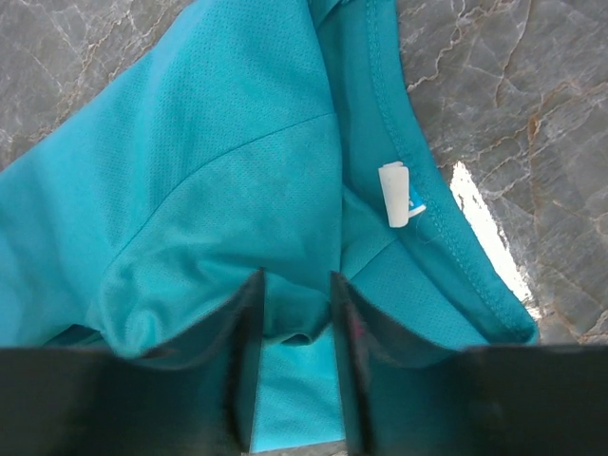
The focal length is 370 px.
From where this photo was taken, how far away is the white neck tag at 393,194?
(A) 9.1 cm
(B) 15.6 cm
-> (B)
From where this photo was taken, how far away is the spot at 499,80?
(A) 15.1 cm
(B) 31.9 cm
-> (A)
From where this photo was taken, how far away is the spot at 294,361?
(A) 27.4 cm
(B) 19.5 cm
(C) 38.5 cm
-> (B)
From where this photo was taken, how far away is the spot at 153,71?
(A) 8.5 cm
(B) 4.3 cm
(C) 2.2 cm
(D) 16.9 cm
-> (D)
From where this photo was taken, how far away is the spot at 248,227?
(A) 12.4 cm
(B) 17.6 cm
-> (B)
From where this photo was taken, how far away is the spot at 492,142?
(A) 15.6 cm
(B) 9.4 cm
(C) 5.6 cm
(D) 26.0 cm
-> (A)
